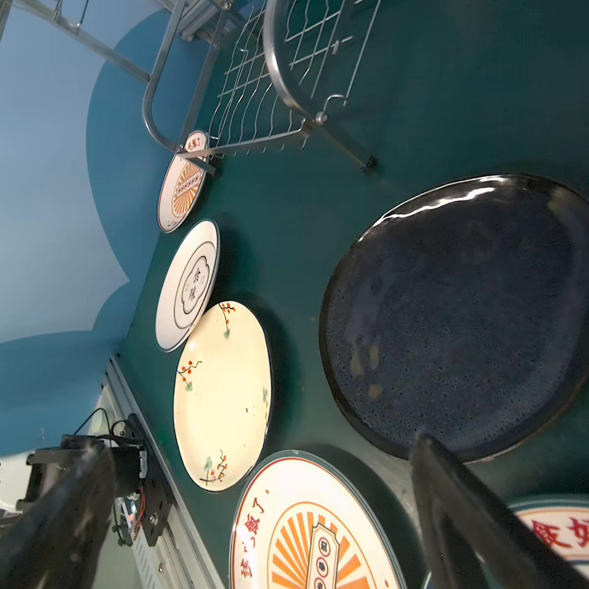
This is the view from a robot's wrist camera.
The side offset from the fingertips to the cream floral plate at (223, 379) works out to 3 cm to the left.
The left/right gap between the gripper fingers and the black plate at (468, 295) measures 14 cm to the right.
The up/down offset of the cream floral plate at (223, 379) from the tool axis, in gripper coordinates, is 21 cm down.
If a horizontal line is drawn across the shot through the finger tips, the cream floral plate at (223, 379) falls above it.
